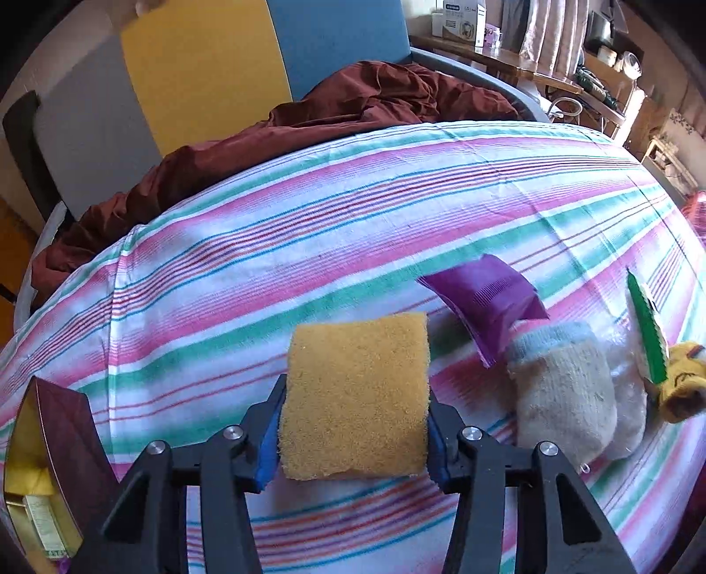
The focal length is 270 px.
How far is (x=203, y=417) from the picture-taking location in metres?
0.12

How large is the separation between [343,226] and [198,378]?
132 millimetres

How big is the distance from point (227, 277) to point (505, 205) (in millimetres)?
215

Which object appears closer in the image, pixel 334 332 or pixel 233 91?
pixel 334 332

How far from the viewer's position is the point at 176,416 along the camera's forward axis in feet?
0.41

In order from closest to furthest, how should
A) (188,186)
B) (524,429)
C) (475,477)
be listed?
(475,477)
(524,429)
(188,186)

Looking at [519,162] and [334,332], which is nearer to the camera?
[334,332]

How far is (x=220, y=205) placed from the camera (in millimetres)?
199

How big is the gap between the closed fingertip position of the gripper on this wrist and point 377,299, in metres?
0.05

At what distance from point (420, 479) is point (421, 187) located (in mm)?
195

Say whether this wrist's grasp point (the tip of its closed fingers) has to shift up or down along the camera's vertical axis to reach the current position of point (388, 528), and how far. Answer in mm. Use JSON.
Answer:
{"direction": "down", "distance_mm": 69}

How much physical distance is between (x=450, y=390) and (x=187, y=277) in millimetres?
181

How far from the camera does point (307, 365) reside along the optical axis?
0.10m

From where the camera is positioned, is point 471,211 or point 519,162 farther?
point 519,162

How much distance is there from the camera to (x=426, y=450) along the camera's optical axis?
0.08m

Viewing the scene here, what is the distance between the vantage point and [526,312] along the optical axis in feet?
0.38

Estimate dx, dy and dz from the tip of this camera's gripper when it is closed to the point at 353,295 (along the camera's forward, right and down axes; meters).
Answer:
(0.022, 0.001, -0.042)

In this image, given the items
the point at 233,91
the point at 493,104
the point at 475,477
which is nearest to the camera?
the point at 475,477

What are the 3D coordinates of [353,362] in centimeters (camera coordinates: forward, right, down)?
(9.7, 0.1, 2.0)

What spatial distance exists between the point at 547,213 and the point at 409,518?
0.24 metres

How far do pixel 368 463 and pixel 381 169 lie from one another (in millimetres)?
209

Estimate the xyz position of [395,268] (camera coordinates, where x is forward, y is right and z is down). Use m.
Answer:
(0.159, 0.026, -0.023)

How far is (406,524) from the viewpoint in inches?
3.77

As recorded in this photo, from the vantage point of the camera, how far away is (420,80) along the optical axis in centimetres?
35.6

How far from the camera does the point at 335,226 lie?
177 millimetres

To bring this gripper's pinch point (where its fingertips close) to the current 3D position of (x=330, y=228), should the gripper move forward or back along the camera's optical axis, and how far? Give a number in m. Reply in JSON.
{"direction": "forward", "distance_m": 0.046}

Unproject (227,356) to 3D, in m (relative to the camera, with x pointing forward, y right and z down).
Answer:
(0.139, -0.069, 0.028)
